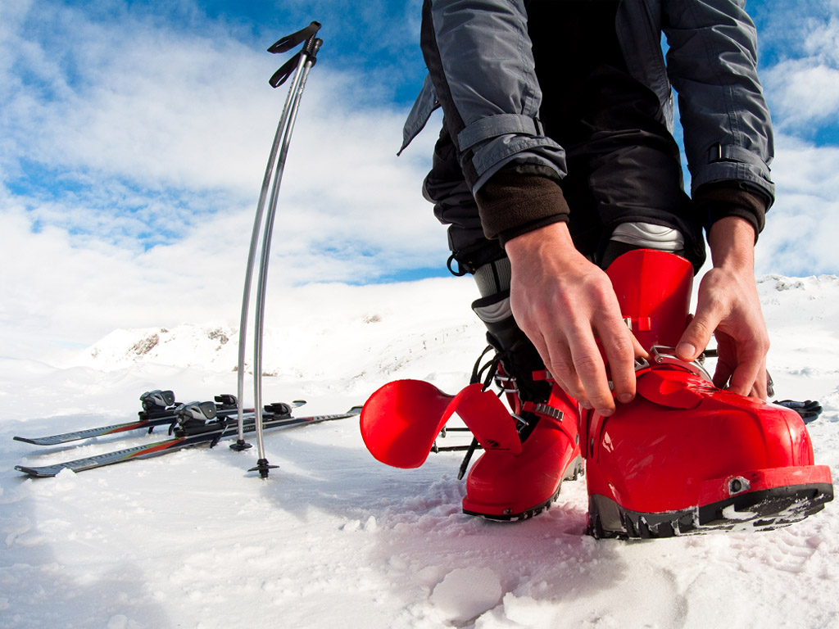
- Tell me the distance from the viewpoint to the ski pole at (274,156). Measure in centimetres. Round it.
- 138 centimetres
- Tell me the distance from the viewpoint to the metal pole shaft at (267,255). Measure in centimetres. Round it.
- 136 centimetres
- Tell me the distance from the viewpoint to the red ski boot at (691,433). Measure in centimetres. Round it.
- 65 centimetres
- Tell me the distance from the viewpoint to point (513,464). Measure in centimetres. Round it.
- 89 centimetres
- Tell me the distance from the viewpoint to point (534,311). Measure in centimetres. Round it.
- 69 centimetres
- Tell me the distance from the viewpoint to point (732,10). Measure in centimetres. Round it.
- 94 centimetres
